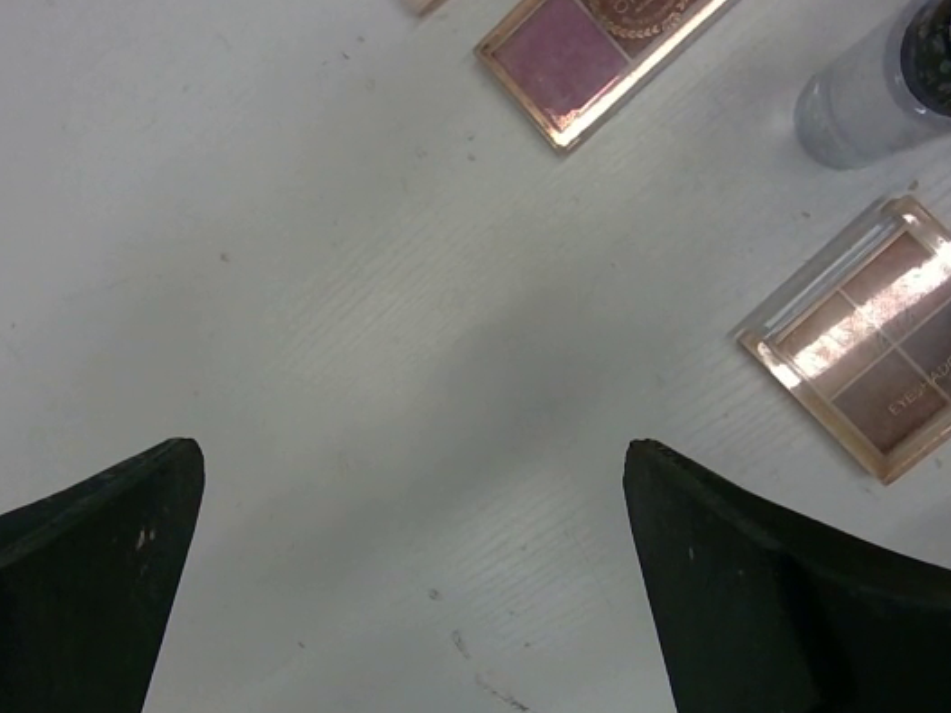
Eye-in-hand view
the brown palette at [885, 336] forward offset from the jaw tips along the approach axis:
72 millimetres
the multicoloured palette at [619, 8] side relative to gripper (left/right):
right
lateral move to align with the bottle at [924, 78]:
right by 113 millimetres
the brown palette at [885, 336] horizontal side vs hand:
right
range to the bottle at [924, 78]:
153 millimetres
